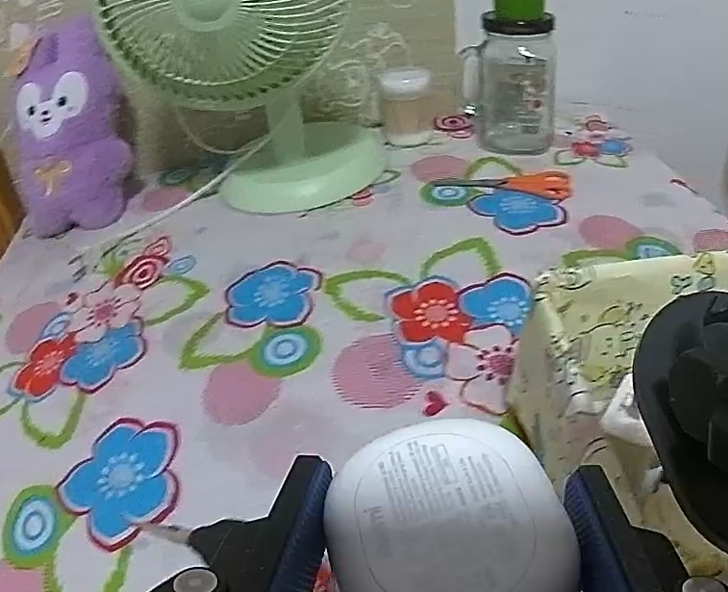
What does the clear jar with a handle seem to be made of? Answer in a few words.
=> Clear glass
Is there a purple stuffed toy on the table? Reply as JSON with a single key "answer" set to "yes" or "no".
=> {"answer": "yes"}
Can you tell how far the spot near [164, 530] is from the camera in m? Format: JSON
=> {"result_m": 0.289}
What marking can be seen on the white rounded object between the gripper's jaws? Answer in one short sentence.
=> It has faint grey printed text on it.
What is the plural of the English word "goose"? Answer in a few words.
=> Geese
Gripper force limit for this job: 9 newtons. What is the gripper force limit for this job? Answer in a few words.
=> 9 newtons
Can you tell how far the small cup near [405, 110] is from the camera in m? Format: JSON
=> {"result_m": 0.601}
